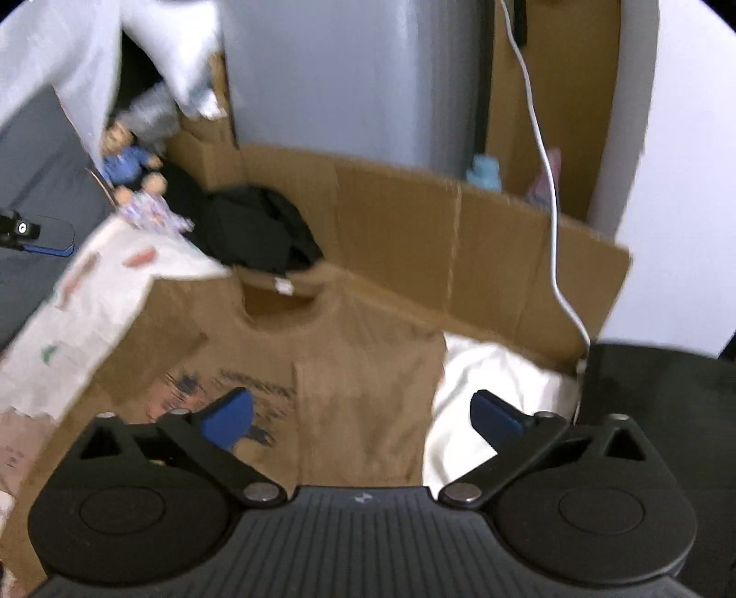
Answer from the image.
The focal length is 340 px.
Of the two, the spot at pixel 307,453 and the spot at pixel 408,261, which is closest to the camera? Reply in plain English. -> Looks like the spot at pixel 307,453.
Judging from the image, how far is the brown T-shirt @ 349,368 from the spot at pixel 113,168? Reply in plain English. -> Somewhere around 83.4 cm.
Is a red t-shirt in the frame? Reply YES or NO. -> NO
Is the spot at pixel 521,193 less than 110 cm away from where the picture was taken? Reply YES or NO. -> YES
